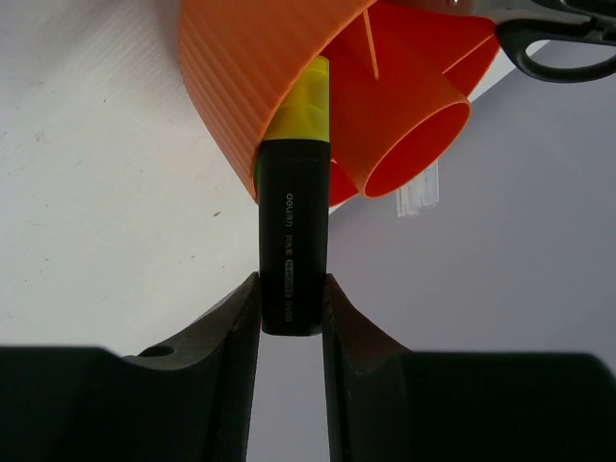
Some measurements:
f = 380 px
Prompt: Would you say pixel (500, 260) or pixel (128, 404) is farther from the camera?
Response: pixel (500, 260)

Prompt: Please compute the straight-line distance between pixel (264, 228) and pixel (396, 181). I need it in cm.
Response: 9.6

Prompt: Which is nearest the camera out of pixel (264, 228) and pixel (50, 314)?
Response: pixel (264, 228)

